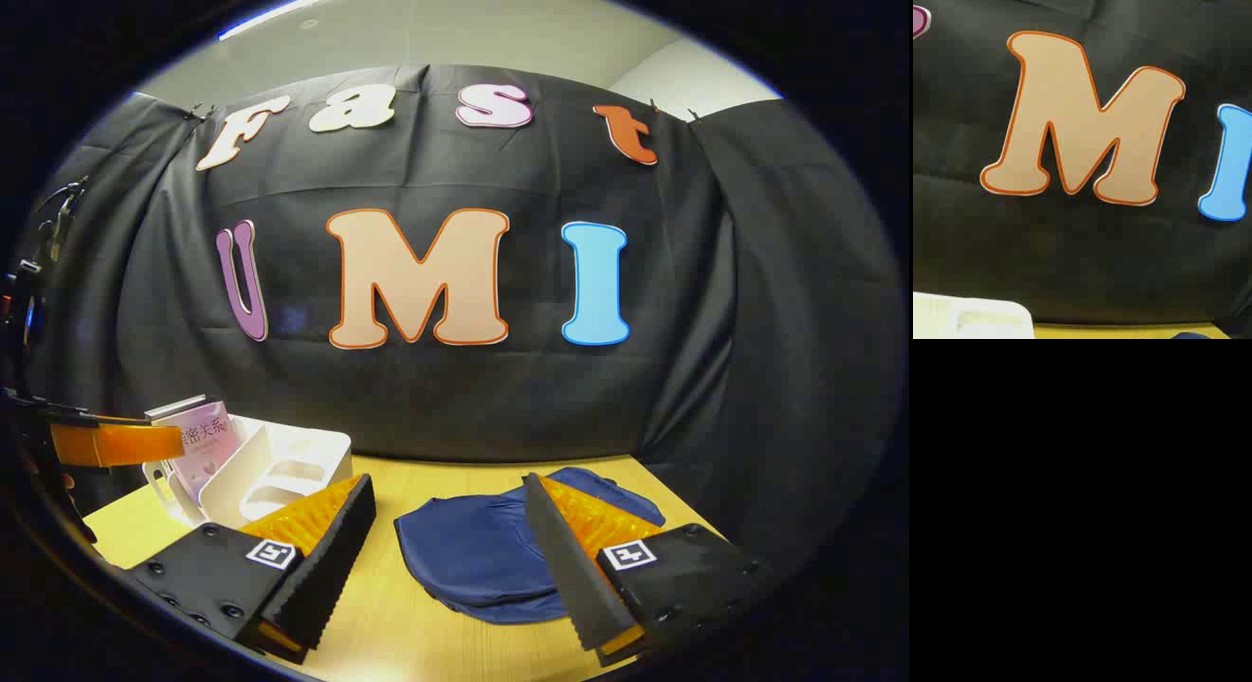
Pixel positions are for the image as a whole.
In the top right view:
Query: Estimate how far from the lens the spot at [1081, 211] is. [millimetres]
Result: About 574 mm
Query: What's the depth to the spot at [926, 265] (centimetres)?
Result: About 50.6 cm
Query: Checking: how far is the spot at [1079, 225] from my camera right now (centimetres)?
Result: About 57.9 cm
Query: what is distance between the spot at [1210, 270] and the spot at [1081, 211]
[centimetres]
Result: About 36.6 cm
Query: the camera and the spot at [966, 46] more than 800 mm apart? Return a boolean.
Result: False
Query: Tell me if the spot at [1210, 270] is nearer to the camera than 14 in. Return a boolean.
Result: False
